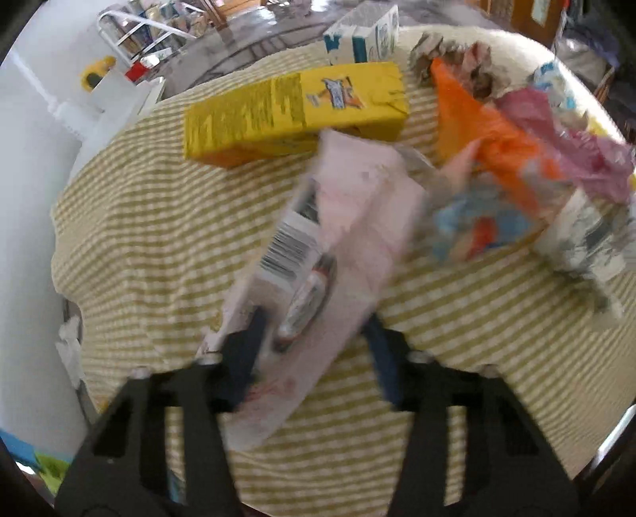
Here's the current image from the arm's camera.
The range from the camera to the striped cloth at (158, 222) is 0.174 m.
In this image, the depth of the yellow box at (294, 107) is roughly 0.114 m.
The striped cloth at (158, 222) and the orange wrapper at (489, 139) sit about 0.233 m from each other.
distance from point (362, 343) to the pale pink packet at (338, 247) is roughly 0.061 m
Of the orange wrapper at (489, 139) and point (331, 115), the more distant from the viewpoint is point (331, 115).
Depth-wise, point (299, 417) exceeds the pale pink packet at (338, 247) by 0.021 m.
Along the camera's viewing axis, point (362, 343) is 0.126 m out.
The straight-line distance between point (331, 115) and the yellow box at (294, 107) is 0.021 m.
